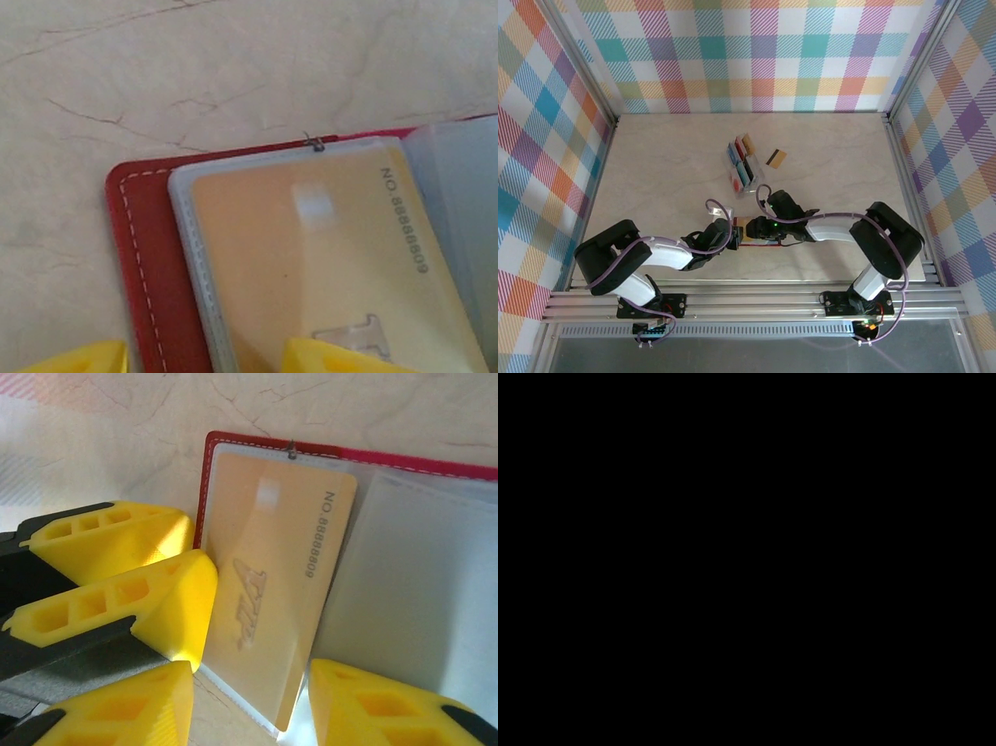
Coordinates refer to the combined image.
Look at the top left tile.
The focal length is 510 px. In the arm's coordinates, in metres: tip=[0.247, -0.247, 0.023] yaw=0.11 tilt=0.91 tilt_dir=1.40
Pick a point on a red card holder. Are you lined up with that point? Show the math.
Red card holder: pixel (142, 289)
Where the gripper would land, going straight down: (198, 370)
Gap right in the picture ≈ -0.010 m
Gap up in the picture ≈ 0.015 m
Picture right, in the arm's axes = (cos(yaw), sin(yaw)) = (cos(0.11), sin(0.11)) = (0.994, 0.110)
Picture up, in the arm's axes = (-sin(yaw), cos(yaw)) = (-0.110, 0.994)
Move = gap right · picture right + gap up · picture up = -0.010 · (0.994, 0.110) + 0.015 · (-0.110, 0.994) = (-0.012, 0.014) m
New position = tip + move = (0.247, -0.247) + (-0.012, 0.014) = (0.235, -0.233) m
Distance to move = √((-0.012)² + 0.014²) = 0.018 m
Lined up (within 0.02 m)? 0.018 < 0.02, so yes
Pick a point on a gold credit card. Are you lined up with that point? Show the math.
Gold credit card: pixel (341, 252)
Where the gripper would land, going straight down: (198, 370)
Gap right in the picture ≈ 0.029 m
Gap up in the picture ≈ 0.023 m
Picture right, in the arm's axes = (cos(yaw), sin(yaw)) = (cos(0.11), sin(0.11)) = (0.994, 0.110)
Picture up, in the arm's axes = (-sin(yaw), cos(yaw)) = (-0.110, 0.994)
Move = gap right · picture right + gap up · picture up = 0.029 · (0.994, 0.110) + 0.023 · (-0.110, 0.994) = (0.026, 0.026) m
New position = tip + move = (0.247, -0.247) + (0.026, 0.026) = (0.273, -0.221) m
Distance to move = √(0.026² + 0.026²) = 0.037 m
Lined up (within 0.02 m)? 0.037 ≥ 0.02, so no
